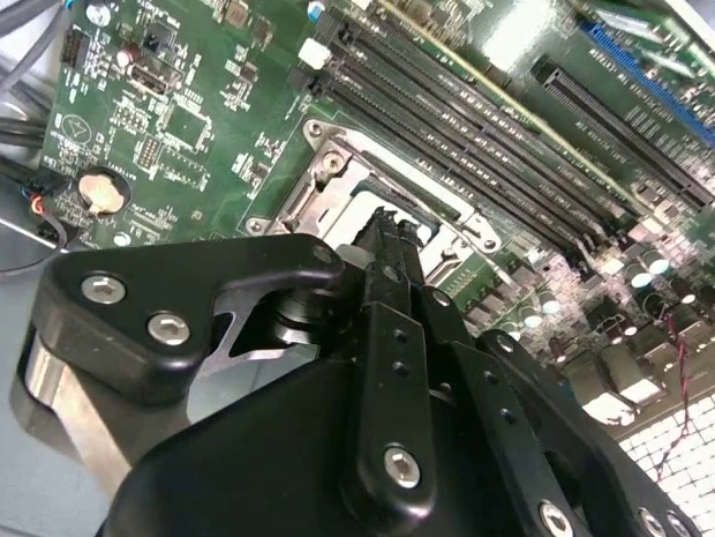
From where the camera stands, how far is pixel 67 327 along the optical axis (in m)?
0.07

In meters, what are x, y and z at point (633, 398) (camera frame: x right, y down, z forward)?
(0.138, 0.065, 0.227)

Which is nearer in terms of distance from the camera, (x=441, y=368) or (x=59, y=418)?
(x=59, y=418)

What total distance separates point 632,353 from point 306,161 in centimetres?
18.7

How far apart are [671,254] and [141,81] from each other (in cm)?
23.5

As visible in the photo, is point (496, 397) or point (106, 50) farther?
point (106, 50)

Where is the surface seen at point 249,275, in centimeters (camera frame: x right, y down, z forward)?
(-2.1, 0.1, 9.1)

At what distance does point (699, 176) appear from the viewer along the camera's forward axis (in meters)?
0.18

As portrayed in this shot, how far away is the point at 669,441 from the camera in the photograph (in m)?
0.21

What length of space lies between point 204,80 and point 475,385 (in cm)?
15.4

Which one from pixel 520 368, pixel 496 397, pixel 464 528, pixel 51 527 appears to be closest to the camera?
pixel 464 528

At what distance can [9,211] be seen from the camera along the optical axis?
21.8cm

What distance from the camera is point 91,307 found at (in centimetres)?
6.6

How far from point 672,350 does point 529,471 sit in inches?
7.81

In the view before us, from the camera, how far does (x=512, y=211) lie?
19.9 cm

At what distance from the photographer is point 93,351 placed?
6.6cm

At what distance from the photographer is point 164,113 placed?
0.18 metres

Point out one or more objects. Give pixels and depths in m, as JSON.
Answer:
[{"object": "coin battery", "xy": [95, 191], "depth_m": 0.203}]
